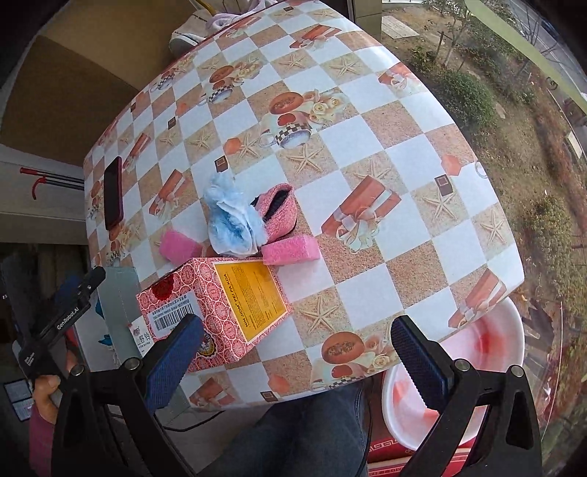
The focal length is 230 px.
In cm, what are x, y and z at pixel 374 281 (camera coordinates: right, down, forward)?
(9.3, 3.6, 25.5)

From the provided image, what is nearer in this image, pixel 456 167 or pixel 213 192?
pixel 213 192

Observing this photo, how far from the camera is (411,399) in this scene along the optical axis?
36.5cm

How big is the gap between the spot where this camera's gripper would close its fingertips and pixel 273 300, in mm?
109

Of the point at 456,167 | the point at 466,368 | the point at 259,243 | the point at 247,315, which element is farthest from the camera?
the point at 456,167

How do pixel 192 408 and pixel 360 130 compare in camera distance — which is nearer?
pixel 360 130

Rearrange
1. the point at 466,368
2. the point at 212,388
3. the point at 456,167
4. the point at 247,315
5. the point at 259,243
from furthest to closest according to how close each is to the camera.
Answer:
1. the point at 212,388
2. the point at 456,167
3. the point at 259,243
4. the point at 247,315
5. the point at 466,368

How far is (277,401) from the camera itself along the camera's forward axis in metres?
0.278

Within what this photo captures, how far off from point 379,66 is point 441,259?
303 mm

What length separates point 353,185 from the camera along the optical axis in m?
0.264

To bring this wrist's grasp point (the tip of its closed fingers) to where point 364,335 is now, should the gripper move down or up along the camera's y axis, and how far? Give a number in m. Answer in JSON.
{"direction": "down", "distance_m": 0.065}

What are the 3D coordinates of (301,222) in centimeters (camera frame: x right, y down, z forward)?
(0.6, -3.5, 27.8)

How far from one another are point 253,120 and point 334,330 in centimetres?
31.6

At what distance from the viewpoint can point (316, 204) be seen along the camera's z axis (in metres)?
0.274

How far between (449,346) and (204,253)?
0.575 meters

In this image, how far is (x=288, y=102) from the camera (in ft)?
0.932

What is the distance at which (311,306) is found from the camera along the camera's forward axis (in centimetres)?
27.3

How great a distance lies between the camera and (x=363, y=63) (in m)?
0.255

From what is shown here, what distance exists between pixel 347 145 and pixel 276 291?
0.203m

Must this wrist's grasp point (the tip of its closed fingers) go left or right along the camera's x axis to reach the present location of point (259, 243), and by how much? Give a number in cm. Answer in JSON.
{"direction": "left", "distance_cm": 3.3}

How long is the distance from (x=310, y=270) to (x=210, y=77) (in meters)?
0.410

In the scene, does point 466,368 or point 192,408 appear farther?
point 192,408

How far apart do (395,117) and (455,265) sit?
0.687 feet

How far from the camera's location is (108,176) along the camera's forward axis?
1.216ft

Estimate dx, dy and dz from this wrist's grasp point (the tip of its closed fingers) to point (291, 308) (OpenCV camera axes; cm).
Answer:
(-0.7, 3.6, 14.8)

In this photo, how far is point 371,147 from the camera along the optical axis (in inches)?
10.15

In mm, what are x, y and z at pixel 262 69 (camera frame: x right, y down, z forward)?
(-58, -313, 296)
